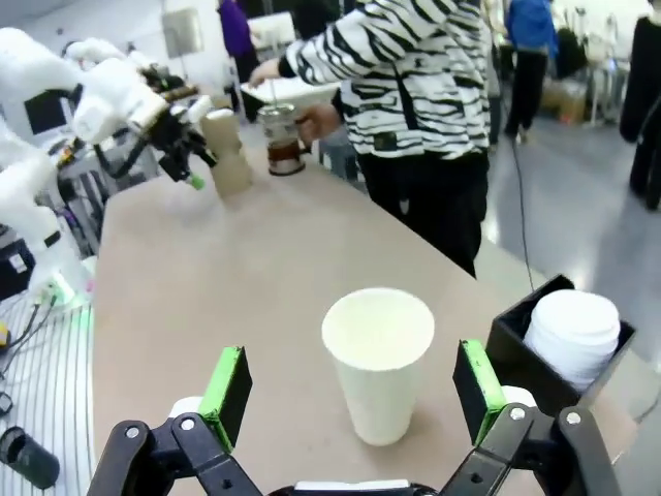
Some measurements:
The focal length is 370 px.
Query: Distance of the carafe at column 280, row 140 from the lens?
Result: roughly 91.8 centimetres
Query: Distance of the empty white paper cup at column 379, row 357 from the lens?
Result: roughly 28.1 centimetres
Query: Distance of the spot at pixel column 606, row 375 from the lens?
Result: roughly 26.9 centimetres
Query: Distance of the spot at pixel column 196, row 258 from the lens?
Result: roughly 69.3 centimetres
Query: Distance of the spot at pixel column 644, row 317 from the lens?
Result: roughly 138.6 centimetres
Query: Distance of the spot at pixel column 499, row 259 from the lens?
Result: roughly 193.3 centimetres
